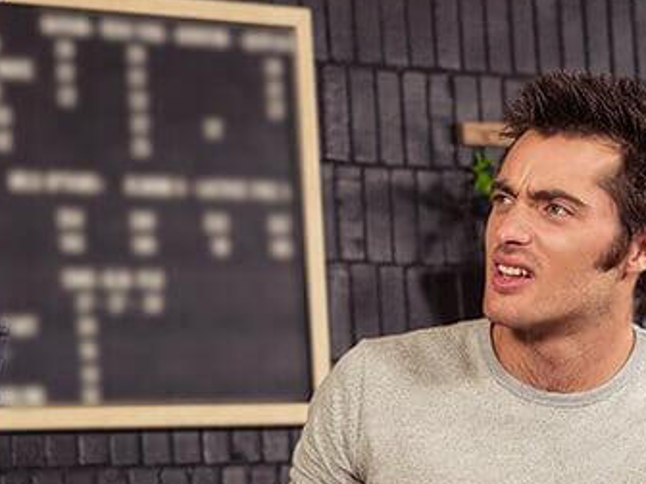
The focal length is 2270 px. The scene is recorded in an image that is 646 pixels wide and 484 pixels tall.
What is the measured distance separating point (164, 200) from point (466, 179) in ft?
3.45

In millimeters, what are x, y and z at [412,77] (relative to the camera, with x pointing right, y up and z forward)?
(257, 474, 6609)

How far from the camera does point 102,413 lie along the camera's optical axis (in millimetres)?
5876

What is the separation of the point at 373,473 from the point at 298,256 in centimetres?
341

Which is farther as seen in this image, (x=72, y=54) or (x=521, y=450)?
(x=72, y=54)

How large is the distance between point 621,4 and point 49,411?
2414 mm

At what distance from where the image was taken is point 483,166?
657cm

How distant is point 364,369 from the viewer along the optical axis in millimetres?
2968

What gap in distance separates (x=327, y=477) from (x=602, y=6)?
436 centimetres

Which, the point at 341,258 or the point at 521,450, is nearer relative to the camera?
the point at 521,450

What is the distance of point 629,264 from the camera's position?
3057mm

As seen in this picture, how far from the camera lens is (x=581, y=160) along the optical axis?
9.95 ft

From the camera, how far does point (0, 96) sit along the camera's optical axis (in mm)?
5806

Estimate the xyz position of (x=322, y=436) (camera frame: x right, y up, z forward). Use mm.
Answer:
(-1, -253, 2951)

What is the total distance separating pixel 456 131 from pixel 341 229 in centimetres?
52

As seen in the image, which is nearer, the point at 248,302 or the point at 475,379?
the point at 475,379

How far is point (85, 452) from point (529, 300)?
314 centimetres

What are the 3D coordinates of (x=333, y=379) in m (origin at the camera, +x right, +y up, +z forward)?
(0.01, -0.18, 3.00)

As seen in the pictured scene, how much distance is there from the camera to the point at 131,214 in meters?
5.98

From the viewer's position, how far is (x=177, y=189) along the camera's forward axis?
239 inches

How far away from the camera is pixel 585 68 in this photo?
695 cm
